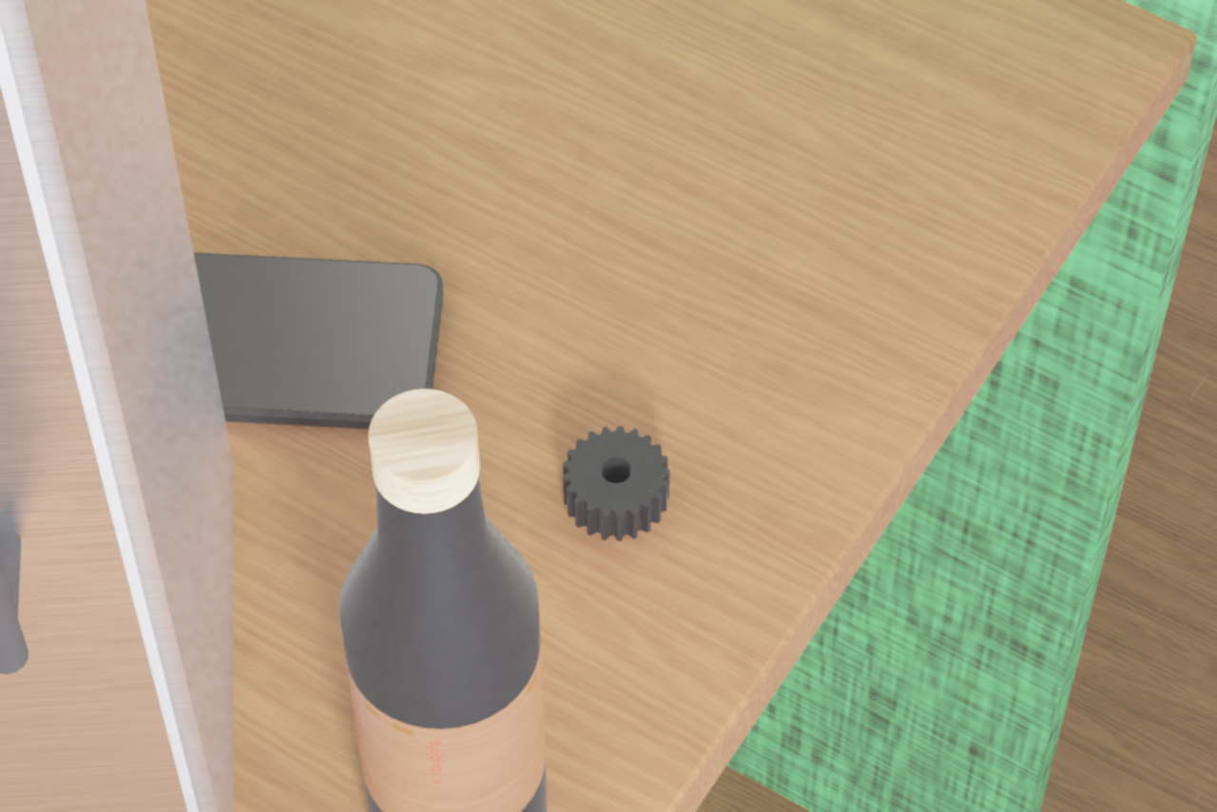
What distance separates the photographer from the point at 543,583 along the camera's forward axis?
1.090m

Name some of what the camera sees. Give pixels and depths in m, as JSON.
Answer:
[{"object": "gear", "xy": [616, 483], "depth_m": 1.113}]

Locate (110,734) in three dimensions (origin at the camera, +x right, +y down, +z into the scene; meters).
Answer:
(-0.147, 0.097, 0.910)

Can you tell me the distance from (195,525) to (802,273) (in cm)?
29.6

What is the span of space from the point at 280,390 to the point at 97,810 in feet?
0.730

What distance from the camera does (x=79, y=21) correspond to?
758 mm

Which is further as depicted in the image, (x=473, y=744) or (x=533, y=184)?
(x=533, y=184)

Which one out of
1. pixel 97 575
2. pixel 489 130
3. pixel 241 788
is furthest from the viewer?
pixel 489 130

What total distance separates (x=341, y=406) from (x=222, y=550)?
89mm

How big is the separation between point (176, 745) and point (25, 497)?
15.6 centimetres

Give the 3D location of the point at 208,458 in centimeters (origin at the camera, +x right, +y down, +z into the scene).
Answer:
(-13.3, 1.8, 102.8)

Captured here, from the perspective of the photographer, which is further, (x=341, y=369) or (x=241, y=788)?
(x=341, y=369)

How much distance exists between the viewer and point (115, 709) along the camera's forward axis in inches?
35.37

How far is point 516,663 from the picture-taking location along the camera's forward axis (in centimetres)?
91.8

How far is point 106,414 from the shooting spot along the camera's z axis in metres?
0.798

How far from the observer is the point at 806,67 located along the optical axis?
1.222 m

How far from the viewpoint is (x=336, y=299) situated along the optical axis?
1149 millimetres

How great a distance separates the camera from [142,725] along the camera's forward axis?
90.7cm
